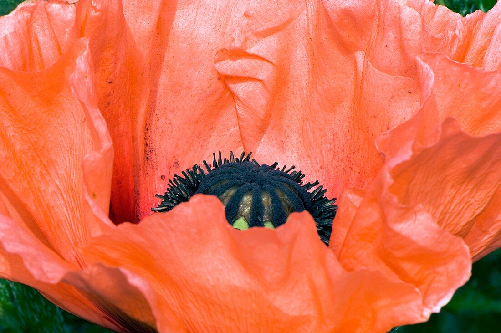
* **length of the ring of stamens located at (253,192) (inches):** 2
